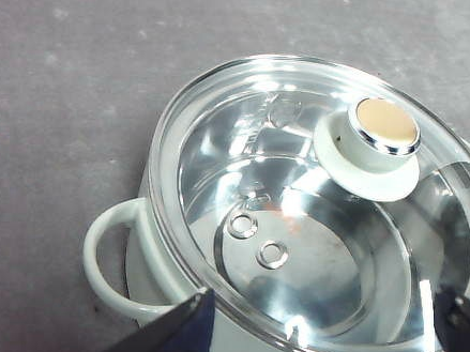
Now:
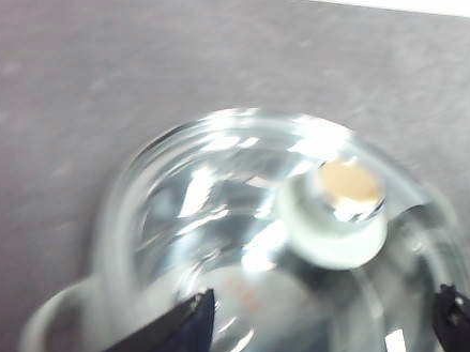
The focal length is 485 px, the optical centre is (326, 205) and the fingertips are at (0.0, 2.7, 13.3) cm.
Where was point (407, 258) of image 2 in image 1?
[440, 206]
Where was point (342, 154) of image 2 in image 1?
[379, 98]
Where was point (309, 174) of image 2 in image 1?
[347, 112]
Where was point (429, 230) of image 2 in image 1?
[464, 182]
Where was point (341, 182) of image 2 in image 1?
[377, 123]
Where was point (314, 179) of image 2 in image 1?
[351, 119]
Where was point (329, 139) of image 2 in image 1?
[367, 86]
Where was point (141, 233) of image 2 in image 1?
[186, 167]
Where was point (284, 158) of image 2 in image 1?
[321, 105]
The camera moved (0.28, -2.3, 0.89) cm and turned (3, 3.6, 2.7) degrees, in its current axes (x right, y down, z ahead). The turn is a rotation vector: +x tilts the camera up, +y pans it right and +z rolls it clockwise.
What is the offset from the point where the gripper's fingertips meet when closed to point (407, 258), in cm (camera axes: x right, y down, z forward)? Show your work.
Same point in image 1: (440, 206)
Lens distortion: small
Corrected for the turn = (440, 206) rotated by (-3, -3.6, -2.7) degrees = (409, 227)
Parallax in y = 227 - 258 = -31 px
Pixels from centre = 227 - 205 = 22 px
Depth = (focal length * move down - pixels from centre * move ahead) / parallax = (485 * (-2.3) - 22 * 0.89) / (-31) = (-1115.5 - 19.58) / (-31) = -1135.08 / (-31) = 36.6 cm
Right of the camera = (x - centre x) * depth / focal length = (407 - 326) * 36.6 / 485 = 6.1 cm
Down from the camera = (y - centre y) * depth / focal length = (258 - 205) * 36.6 / 485 = 4.0 cm
From the fingertips = (right, down, depth) - fingertips = (6.1, 4.0, 36.6) - (0.0, 2.7, 13.3) = (6.1, 1.3, 23.3) cm
Would closing now pinch that exact spot? no
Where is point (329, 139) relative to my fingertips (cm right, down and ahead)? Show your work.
Same point in image 1: (367, 86)
Lens distortion: small
Corrected for the turn = (367, 86) rotated by (-3, -3.6, -2.7) degrees = (331, 112)
Parallax in y = 112 - 139 = -27 px
Pixels from centre = 112 - 205 = -93 px
Depth = (focal length * move down - pixels from centre * move ahead) / parallax = (485 * (-2.3) - (-93) * 0.89) / (-27) = (-1115.5 - (-82.77)) / (-27) = -1032.73 / (-27) = 38.2 cm
Right of the camera = (x - centre x) * depth / focal length = (329 - 326) * 38.2 / 485 = 0.2 cm
Down from the camera = (y - centre y) * depth / focal length = (139 - 205) * 38.2 / 485 = -5.2 cm
From the fingertips = (right, down, depth) - fingertips = (0.2, -5.2, 38.2) - (0.0, 2.7, 13.3) = (0.2, -7.9, 24.9) cm
Would closing now pinch that exact spot? no
